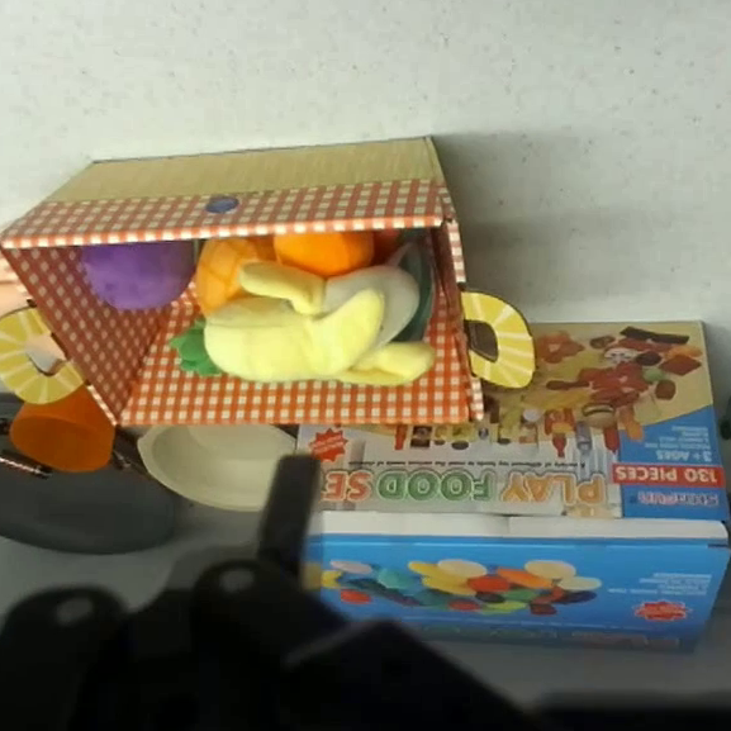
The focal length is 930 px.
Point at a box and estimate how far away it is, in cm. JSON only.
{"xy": [356, 186], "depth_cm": 51.1}
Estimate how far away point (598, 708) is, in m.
0.097
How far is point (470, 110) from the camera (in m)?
0.539
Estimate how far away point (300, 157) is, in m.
0.560
